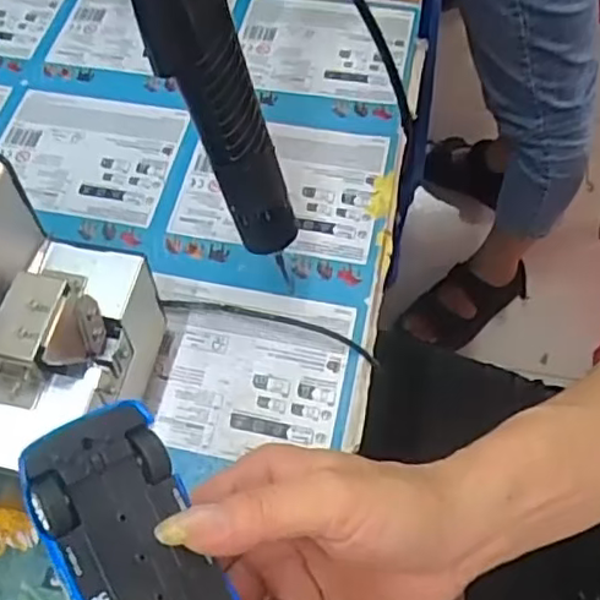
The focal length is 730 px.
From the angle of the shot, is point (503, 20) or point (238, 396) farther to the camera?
point (503, 20)

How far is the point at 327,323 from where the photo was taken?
1.459 ft

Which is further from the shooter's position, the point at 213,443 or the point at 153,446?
the point at 213,443

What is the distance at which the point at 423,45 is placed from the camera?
0.56m

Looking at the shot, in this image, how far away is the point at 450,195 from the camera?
1.46 metres

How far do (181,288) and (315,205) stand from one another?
10.6cm

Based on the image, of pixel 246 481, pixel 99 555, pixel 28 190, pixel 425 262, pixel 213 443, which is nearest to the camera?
pixel 99 555

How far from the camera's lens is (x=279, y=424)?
41.1 centimetres

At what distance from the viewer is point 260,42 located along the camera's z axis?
0.58 metres

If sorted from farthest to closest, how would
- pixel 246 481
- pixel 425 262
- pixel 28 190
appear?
pixel 425 262
pixel 28 190
pixel 246 481

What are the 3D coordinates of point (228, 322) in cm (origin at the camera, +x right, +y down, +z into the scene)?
(-4.4, 1.4, 44.2)

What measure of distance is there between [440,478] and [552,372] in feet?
3.32

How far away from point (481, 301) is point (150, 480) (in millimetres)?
1053

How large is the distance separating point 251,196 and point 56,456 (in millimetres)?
182

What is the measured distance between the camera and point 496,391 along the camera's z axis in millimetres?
668

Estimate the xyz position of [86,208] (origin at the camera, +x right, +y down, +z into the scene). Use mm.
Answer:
(-148, -63, 491)

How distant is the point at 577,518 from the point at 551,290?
1.15 m

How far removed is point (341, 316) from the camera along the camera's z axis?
44.6cm

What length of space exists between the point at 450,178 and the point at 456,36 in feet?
0.98

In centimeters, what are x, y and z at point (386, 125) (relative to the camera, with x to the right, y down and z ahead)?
(6.1, -12.5, 52.6)

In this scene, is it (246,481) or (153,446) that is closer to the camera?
(153,446)

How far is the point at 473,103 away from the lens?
63.55 inches

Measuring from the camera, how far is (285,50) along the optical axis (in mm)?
572
